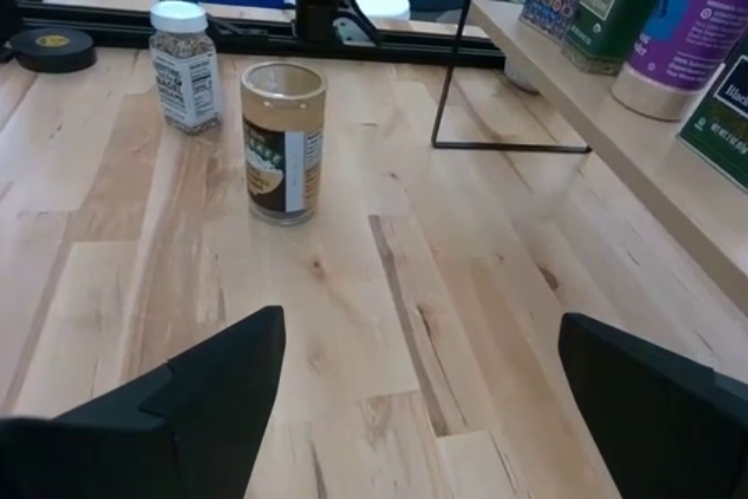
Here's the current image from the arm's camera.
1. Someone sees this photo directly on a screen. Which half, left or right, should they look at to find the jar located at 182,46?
left
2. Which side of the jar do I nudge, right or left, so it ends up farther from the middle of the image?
right
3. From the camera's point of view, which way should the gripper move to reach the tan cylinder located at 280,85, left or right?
left
